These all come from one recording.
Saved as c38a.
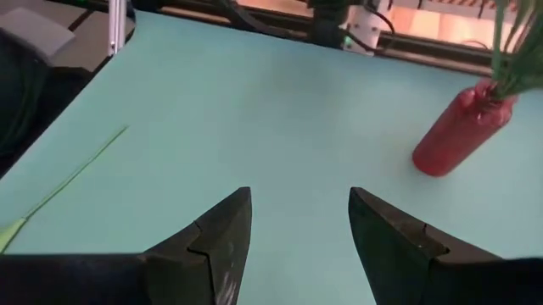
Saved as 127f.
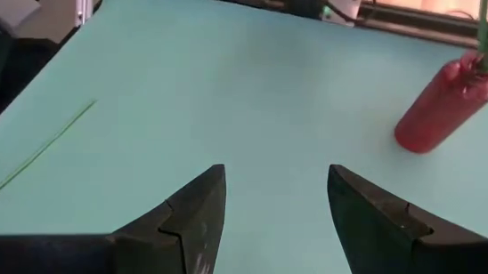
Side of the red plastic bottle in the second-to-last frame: right.
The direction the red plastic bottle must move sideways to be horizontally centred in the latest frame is left.
